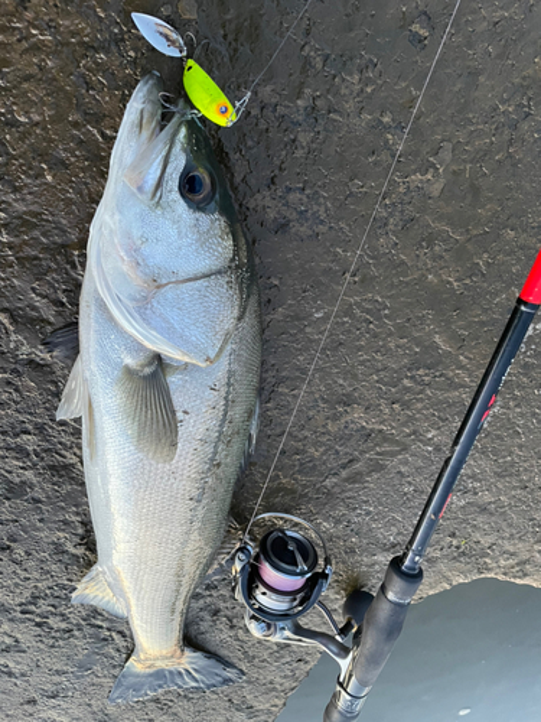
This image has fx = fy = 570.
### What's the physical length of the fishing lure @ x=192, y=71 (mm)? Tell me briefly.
That's around 92mm.

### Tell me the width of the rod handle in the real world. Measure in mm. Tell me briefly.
30mm wide.

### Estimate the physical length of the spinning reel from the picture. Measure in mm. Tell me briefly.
Probably 142mm.

